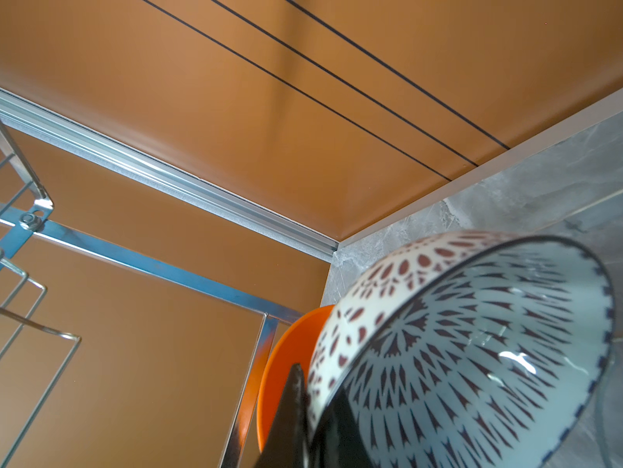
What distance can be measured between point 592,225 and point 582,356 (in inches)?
4.09

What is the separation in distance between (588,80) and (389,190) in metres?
0.22

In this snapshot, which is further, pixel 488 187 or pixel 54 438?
pixel 54 438

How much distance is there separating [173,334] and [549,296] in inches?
21.64

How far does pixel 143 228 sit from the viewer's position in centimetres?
52.1

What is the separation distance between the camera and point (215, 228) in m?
0.57

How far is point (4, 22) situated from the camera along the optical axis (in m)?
0.33

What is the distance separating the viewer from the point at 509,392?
11.3cm

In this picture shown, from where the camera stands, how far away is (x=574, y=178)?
17.7 cm

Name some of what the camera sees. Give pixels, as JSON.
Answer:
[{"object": "orange bowl", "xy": [287, 356]}]

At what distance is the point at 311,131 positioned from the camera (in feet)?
1.08

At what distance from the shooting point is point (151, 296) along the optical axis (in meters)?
0.50

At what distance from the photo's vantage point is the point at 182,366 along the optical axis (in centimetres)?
48.8

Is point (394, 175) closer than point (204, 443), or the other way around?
point (394, 175)

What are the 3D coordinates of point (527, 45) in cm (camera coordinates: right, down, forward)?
(15.7, -12.9, 18.6)

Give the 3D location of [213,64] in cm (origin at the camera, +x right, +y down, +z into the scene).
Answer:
(-10.8, -17.4, 28.5)

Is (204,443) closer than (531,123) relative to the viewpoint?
No

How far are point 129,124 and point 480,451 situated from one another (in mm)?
578
